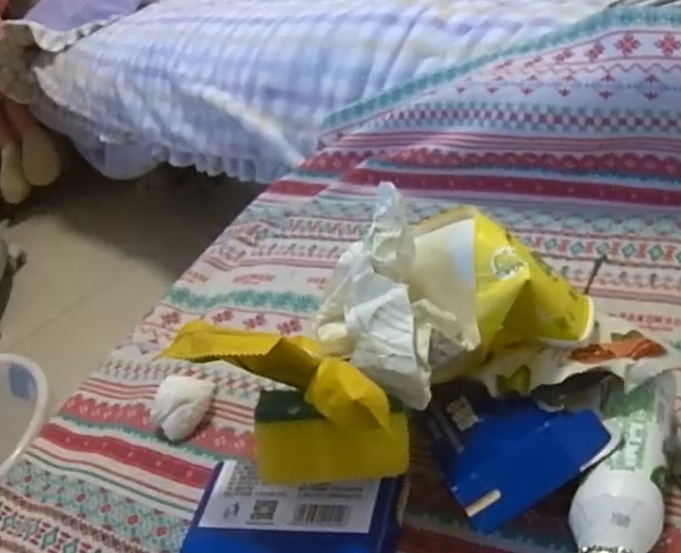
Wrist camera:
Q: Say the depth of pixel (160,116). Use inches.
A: 36.1in
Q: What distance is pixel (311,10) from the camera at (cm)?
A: 72.8cm
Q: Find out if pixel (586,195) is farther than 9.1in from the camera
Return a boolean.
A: True
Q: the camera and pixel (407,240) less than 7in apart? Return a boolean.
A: False
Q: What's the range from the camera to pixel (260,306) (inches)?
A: 18.0in
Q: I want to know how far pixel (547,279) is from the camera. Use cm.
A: 26.6cm
